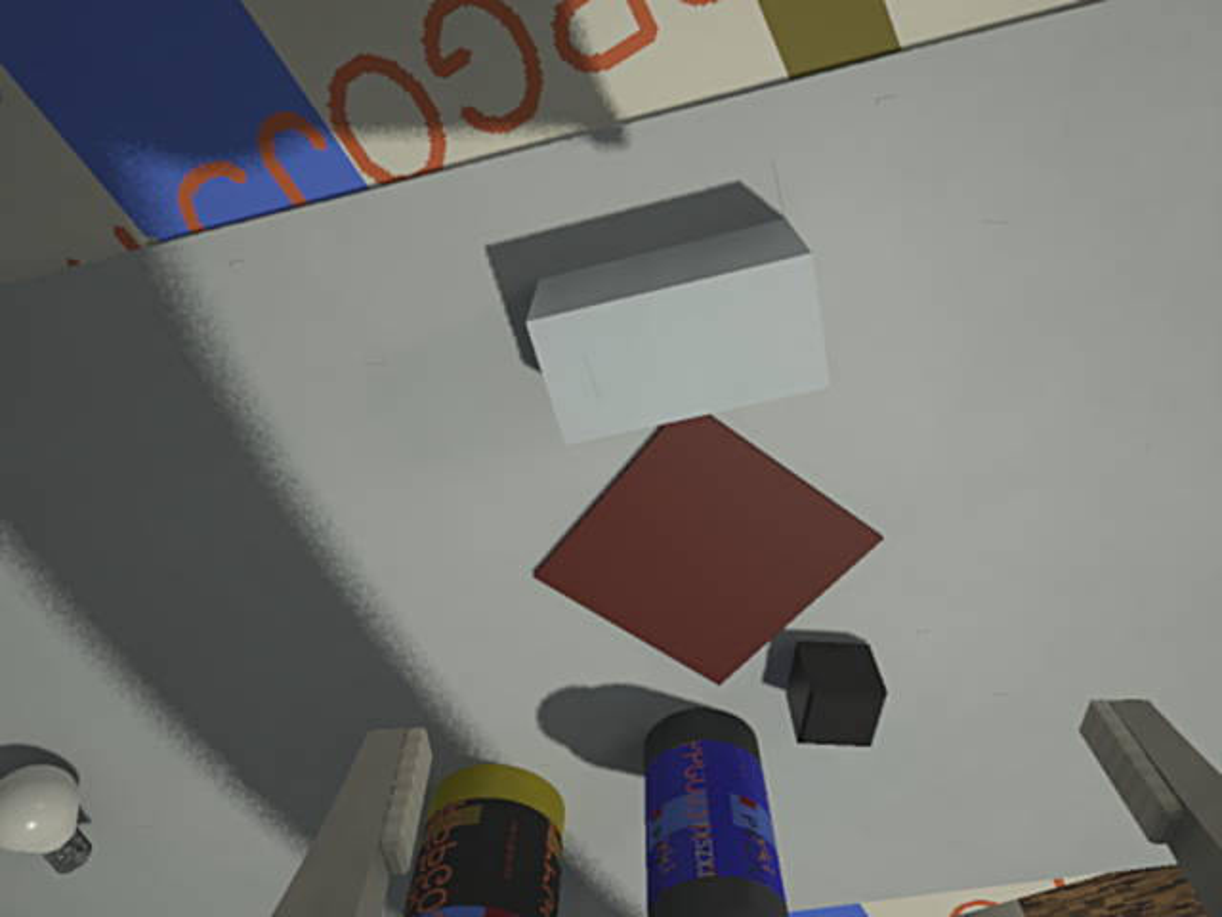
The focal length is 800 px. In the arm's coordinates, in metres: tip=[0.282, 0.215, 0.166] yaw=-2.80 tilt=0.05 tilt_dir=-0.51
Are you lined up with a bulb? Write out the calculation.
Bulb: pixel (42, 816)
Spot straight below the gripper: (688, 352)
Error right in the image: about -0.231 m
Error up in the image: about -0.178 m
Image right, in the arm's axes = (cos(yaw), sin(yaw)) = (cos(-2.80), sin(-2.80)) = (-0.942, -0.335)
Image up, in the arm's axes = (-sin(yaw), cos(yaw)) = (0.335, -0.942)
Move = error right * image right + error up * image up = -0.231 * (-0.942, -0.335) + (-0.178) * (0.335, -0.942) = (0.158, 0.245) m
Target = tip + move = (0.282, 0.215) + (0.158, 0.245) = (0.440, 0.460) m
Distance to move = sqrt(0.158^2 + 0.245^2) = 0.292 m
Lined up (within 0.02 m)? 0.292 >= 0.02, so no
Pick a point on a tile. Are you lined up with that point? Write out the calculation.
Tile: pixel (705, 547)
Spot straight below the gripper: (688, 352)
Error right in the image: about 0.008 m
Error up in the image: about -0.078 m
Image right, in the arm's axes = (cos(yaw), sin(yaw)) = (cos(-2.80), sin(-2.80)) = (-0.942, -0.335)
Image up, in the arm's axes = (-sin(yaw), cos(yaw)) = (0.335, -0.942)
Move = error right * image right + error up * image up = 0.008 * (-0.942, -0.335) + (-0.078) * (0.335, -0.942) = (-0.034, 0.071) m
Target = tip + move = (0.282, 0.215) + (-0.034, 0.071) = (0.248, 0.286) m
Distance to move = sqrt((-0.034)^2 + 0.071^2) = 0.079 m
Lined up (within 0.02 m)? 0.079 >= 0.02, so no
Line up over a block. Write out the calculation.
Block: pixel (680, 333)
Spot straight below the gripper: (688, 352)
Error right in the image: about -0.001 m
Error up in the image: about 0.005 m
Image right, in the arm's axes = (cos(yaw), sin(yaw)) = (cos(-2.80), sin(-2.80)) = (-0.942, -0.335)
Image up, in the arm's axes = (-sin(yaw), cos(yaw)) = (0.335, -0.942)
Move = error right * image right + error up * image up = -0.001 * (-0.942, -0.335) + 0.005 * (0.335, -0.942) = (0.003, -0.004) m
Target = tip + move = (0.282, 0.215) + (0.003, -0.004) = (0.285, 0.211) m
Distance to move = sqrt(0.003^2 + (-0.004)^2) = 0.005 m
Lined up to begin with (within 0.02 m)? 0.005 < 0.02, so yes
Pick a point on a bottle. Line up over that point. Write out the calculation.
Bottle: pixel (709, 820)
Spot straight below the gripper: (688, 352)
Error right in the image: about 0.008 m
Error up in the image: about -0.151 m
Image right, in the arm's axes = (cos(yaw), sin(yaw)) = (cos(-2.80), sin(-2.80)) = (-0.942, -0.335)
Image up, in the arm's axes = (-sin(yaw), cos(yaw)) = (0.335, -0.942)
Move = error right * image right + error up * image up = 0.008 * (-0.942, -0.335) + (-0.151) * (0.335, -0.942) = (-0.058, 0.140) m
Target = tip + move = (0.282, 0.215) + (-0.058, 0.140) = (0.224, 0.355) m
Distance to move = sqrt((-0.058)^2 + 0.140^2) = 0.152 m
Lined up to begin with (within 0.02 m)? 0.152 >= 0.02, so no
